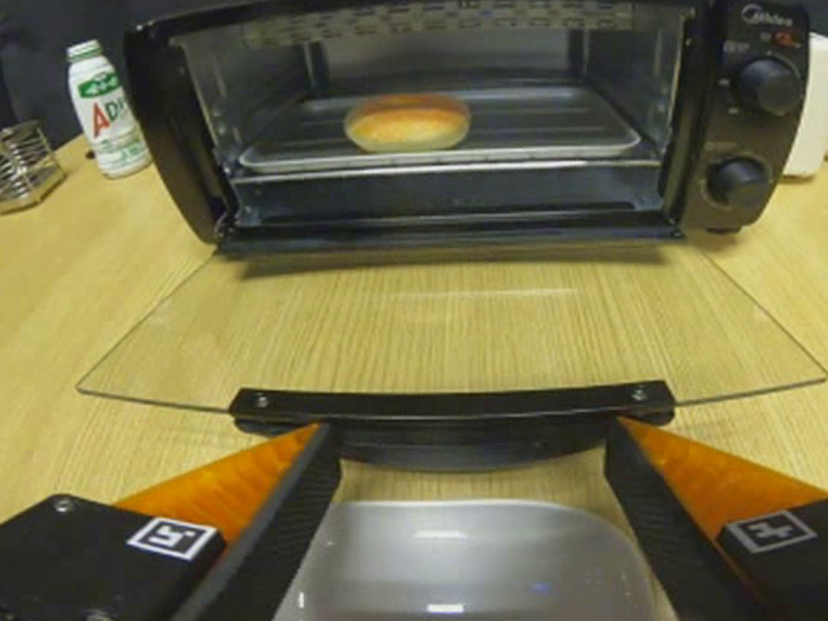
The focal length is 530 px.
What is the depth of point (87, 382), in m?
0.232
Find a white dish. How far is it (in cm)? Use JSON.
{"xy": [468, 583], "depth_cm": 14.2}
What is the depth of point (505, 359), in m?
0.253
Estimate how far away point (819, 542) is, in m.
0.064
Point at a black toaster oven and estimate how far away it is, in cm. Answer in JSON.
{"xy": [626, 84], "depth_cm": 33.3}
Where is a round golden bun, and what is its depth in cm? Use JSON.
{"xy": [397, 121], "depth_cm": 30.7}
